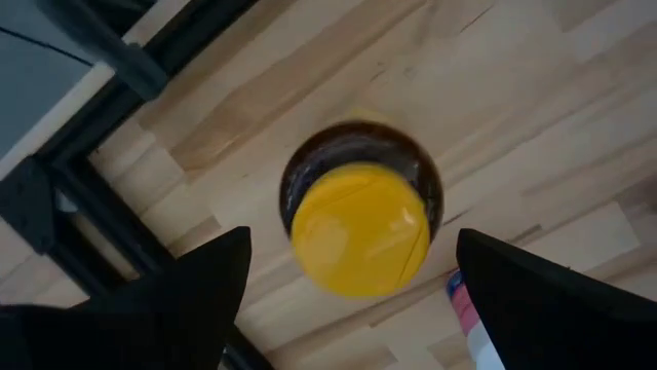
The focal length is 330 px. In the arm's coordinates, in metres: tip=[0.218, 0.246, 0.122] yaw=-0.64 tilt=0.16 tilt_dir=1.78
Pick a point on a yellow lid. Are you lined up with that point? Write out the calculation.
Yellow lid: at (359, 228)
Going straight down, the gripper lands at: (361, 246)
Error right in the image ≈ 0.000 m
Error up in the image ≈ 0.007 m
Image right, in the arm's axes = (cos(yaw), sin(yaw)) = (cos(-0.64), sin(-0.64)) = (0.802, -0.597)
Image up, in the arm's axes = (-sin(yaw), cos(yaw)) = (0.597, 0.802)
Move = error right · image right + error up · image up = 0.000 · (0.802, -0.597) + 0.007 · (0.597, 0.802) = (0.004, 0.006) m
Goal = tip + move = (0.218, 0.246) + (0.004, 0.006) = (0.222, 0.252) m
Distance to move = √(0.004² + 0.006²) = 0.007 m
Lined up (within 0.02 m)? 0.007 < 0.02, so yes
